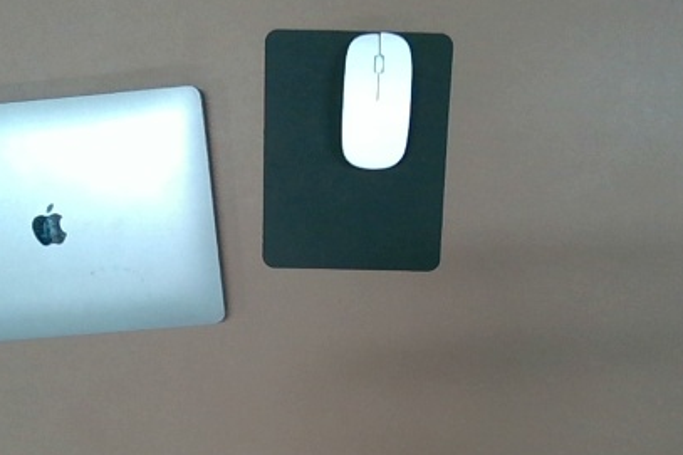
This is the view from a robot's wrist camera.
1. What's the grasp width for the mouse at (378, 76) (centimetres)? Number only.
5.8
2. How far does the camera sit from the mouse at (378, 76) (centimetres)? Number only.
55.3
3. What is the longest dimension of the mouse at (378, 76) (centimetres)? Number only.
11.3
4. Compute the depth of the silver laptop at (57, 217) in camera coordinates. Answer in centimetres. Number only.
59.0
